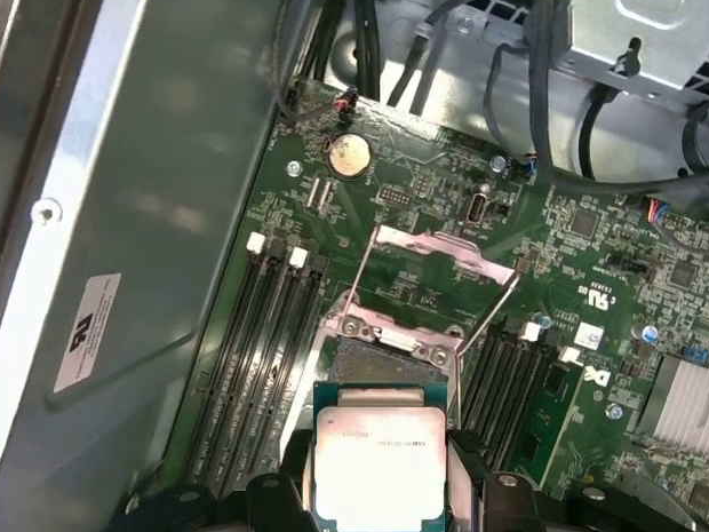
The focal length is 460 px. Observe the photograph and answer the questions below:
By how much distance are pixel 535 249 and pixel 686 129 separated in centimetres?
9.1

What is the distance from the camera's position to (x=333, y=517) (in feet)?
0.493

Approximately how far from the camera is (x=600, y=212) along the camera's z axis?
0.232 meters

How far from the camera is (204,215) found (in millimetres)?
179

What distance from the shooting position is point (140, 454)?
20.7 centimetres

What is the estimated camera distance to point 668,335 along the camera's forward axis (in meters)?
0.234

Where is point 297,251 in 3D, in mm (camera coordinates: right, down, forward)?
(-26, -7, 210)

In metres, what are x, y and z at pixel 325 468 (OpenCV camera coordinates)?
(-0.010, 0.068, 0.149)

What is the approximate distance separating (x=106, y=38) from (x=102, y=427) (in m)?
0.124

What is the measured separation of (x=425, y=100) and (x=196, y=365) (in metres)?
0.183

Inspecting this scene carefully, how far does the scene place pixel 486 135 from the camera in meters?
0.242

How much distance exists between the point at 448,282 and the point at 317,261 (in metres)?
0.069

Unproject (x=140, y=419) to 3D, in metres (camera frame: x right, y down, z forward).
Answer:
(-0.089, 0.064, 0.186)

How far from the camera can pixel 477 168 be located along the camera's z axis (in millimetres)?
229

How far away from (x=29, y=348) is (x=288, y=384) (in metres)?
0.159

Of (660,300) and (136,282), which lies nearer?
(136,282)

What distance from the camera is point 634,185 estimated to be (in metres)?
0.222

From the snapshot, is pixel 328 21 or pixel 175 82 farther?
pixel 328 21

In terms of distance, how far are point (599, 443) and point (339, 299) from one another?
0.516 ft

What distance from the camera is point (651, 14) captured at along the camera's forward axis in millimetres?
146
